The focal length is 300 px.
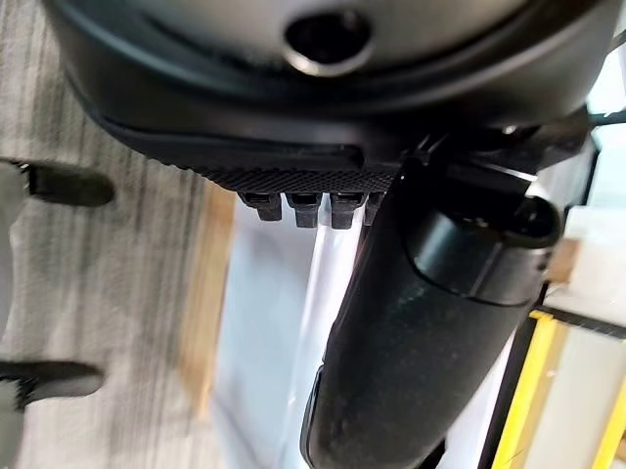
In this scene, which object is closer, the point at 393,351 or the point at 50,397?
the point at 393,351

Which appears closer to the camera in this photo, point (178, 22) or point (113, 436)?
point (178, 22)

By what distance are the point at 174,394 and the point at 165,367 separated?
0.241ft

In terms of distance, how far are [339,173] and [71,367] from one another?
694 mm

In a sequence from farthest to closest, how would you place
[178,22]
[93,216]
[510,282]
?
[93,216], [510,282], [178,22]

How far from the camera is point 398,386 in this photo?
8.1cm

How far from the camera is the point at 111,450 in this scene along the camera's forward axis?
1.995 ft

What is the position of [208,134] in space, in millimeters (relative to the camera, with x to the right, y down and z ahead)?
(-24, -22, 59)

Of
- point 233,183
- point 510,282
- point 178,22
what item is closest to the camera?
point 178,22

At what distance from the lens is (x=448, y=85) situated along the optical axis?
4.7 cm

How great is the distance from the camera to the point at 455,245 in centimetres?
6.3

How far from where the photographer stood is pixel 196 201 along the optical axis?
0.594 m

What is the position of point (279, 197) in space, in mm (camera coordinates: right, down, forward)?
(-25, -25, 153)

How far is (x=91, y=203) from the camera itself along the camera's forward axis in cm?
49.8

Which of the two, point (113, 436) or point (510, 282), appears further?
point (113, 436)

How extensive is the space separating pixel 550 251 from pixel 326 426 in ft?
0.264

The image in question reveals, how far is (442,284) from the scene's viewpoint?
66 millimetres

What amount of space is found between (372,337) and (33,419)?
751 mm

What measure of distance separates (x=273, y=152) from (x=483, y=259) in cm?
5.0

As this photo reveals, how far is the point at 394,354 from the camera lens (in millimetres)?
78

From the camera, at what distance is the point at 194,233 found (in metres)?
0.606

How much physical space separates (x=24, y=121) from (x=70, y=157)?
2.82 inches

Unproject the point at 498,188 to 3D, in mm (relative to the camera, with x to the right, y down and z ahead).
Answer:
(37, -13, 65)
